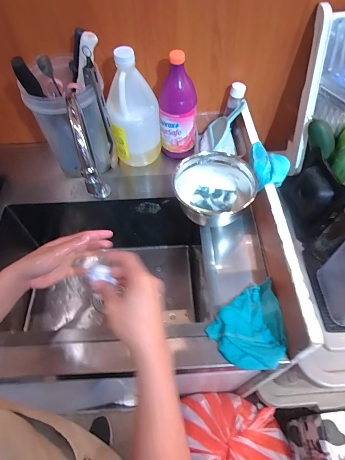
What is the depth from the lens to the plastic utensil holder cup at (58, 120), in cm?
66.9
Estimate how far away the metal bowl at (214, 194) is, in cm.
63.4
